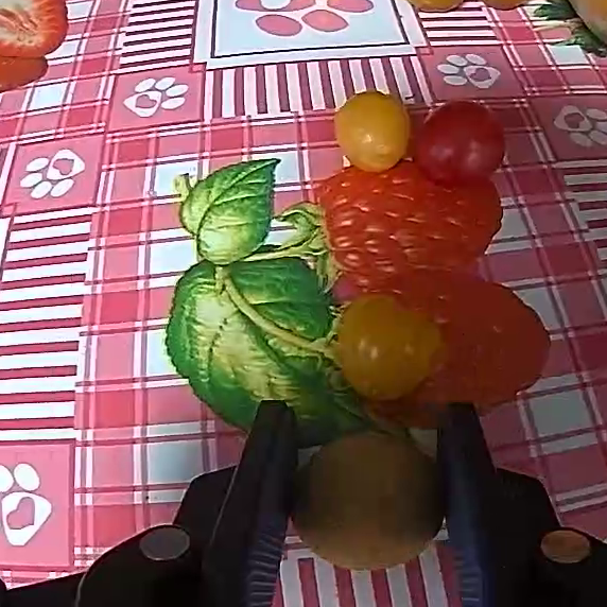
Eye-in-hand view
42 millimetres of clearance, enough for the red tomato @ [457, 148]?
1) No
2) Yes
Answer: 2
Where along the depth axis is the round brown-green fruit @ [369, 502], counting from the camera?
1) 357 millimetres
2) 193 millimetres
3) 661 millimetres
4) 104 millimetres
Answer: 4
What depth would a depth sensor at the camera report for the red tomato @ [457, 148]?
1) 76 millimetres
2) 705 millimetres
3) 335 millimetres
4) 159 millimetres
Answer: 4
